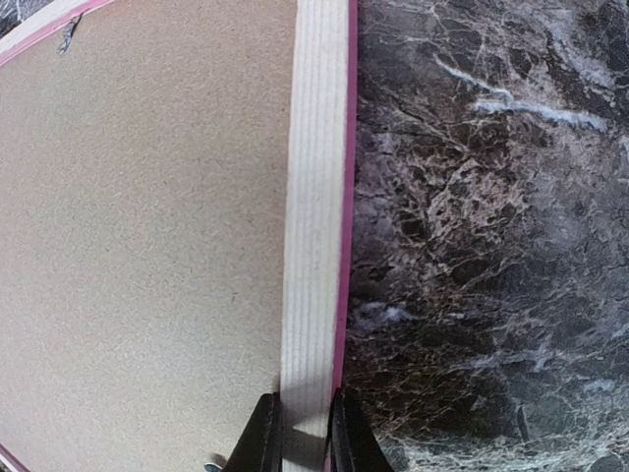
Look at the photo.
Operator: Is point [574, 344] nearer to the point the photo was taken from than point [187, 385]? Yes or no?
Robot: yes
Operator: Of point [219, 458] and point [524, 440], which sits deeper in the scene?
Robot: point [219, 458]
Operator: Where along the depth axis is point [409, 209], counting from the camera in mm? Number only.
Robot: 93
Operator: Tell me how far into the scene point [583, 231] sits, measured from the camera. (Unit: mm) Number only.
Robot: 79
